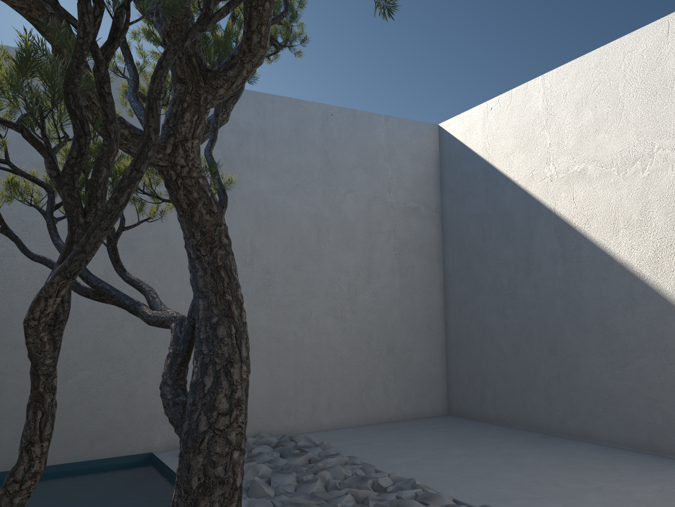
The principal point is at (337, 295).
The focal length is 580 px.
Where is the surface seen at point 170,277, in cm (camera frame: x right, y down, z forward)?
(-122, -13, 427)

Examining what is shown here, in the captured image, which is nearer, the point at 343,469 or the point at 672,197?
the point at 343,469

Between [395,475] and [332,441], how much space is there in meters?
1.17

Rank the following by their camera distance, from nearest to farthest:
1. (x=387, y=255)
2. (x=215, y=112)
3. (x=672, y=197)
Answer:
1. (x=215, y=112)
2. (x=672, y=197)
3. (x=387, y=255)

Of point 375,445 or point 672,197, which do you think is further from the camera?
point 375,445

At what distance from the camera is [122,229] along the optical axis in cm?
186

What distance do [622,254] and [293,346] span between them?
8.23 feet

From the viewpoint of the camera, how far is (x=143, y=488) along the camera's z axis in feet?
11.2

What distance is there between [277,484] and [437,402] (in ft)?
8.41

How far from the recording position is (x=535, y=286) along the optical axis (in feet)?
15.0

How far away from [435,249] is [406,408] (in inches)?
59.3

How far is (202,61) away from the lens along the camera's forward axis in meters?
1.33

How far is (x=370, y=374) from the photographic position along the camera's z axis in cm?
507

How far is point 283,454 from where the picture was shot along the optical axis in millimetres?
3965

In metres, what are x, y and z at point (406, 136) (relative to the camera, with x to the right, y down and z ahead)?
(0.64, -1.47, 5.40)

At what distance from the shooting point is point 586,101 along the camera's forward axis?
416 centimetres

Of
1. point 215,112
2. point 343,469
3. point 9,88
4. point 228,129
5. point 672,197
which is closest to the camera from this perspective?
point 9,88

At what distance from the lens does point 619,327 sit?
3934 millimetres

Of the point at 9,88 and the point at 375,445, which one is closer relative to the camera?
the point at 9,88

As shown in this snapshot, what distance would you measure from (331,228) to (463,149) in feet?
4.74

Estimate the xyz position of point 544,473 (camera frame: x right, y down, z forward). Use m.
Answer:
(1.19, 1.01, 3.34)

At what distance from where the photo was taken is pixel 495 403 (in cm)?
493

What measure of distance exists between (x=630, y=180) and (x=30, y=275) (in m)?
4.00
